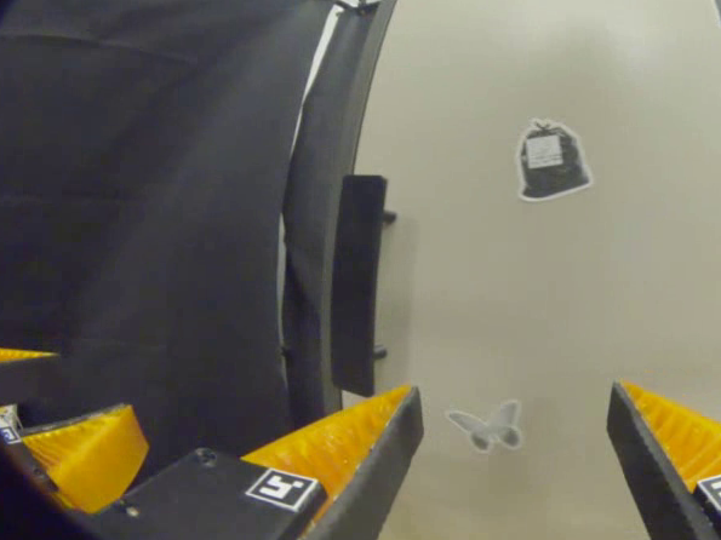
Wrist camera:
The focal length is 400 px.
camera to the handle at (359, 281) distance pls
A: 206 millimeters B: 299 millimeters
-> A: 206 millimeters
What depth would a depth sensor at the camera report for the point at (324, 53)?
A: 4098 millimeters B: 1017 millimeters C: 2042 millimeters D: 8225 millimeters
-> B: 1017 millimeters
How far does the door at (653, 257) sit from the handle at (359, 281)?
A: 37 millimeters B: 149 millimeters C: 74 millimeters
-> B: 149 millimeters
Depth reading at the door at (653, 257)?
A: 80 millimeters B: 143 millimeters
-> B: 143 millimeters
I want to know how far the point at (679, 222) is from the camera.
A: 267 millimeters B: 134 millimeters
-> B: 134 millimeters
What's the camera depth reading for the point at (308, 401)?
A: 1631 millimeters B: 871 millimeters
-> B: 871 millimeters
Which sits further from the lens, the point at (195, 204) or the point at (665, 17)?
A: the point at (195, 204) B: the point at (665, 17)
-> A: the point at (195, 204)
how far is the point at (565, 377) from the point at (195, 204) in real life
A: 447 millimeters B: 245 millimeters C: 135 millimeters D: 815 millimeters
-> D: 815 millimeters
